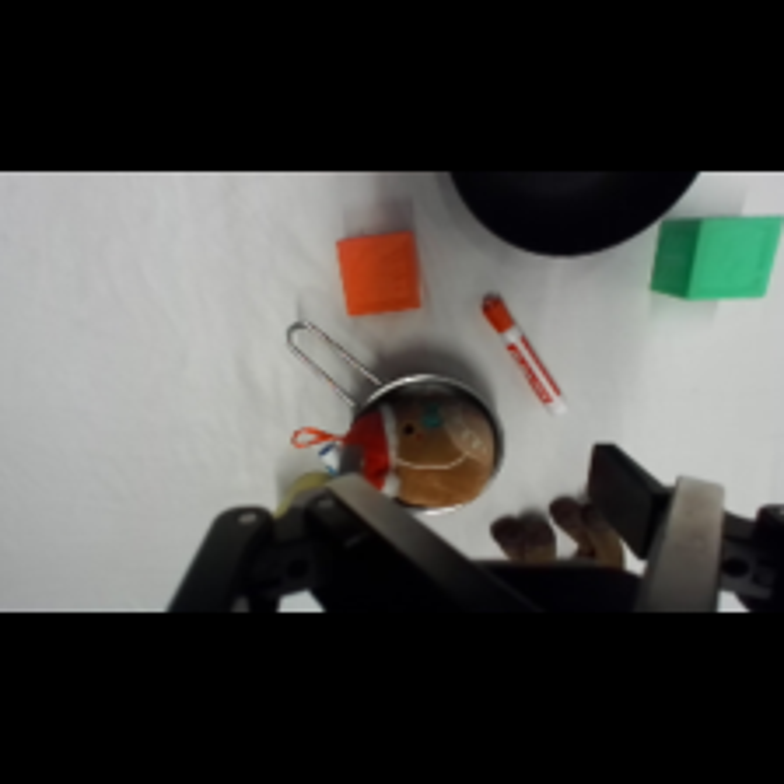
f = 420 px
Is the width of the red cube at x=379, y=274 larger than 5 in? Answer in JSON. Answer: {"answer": false}
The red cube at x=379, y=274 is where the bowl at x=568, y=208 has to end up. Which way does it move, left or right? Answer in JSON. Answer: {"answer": "left"}
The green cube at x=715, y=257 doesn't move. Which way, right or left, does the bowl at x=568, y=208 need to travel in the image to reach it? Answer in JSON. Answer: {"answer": "right"}
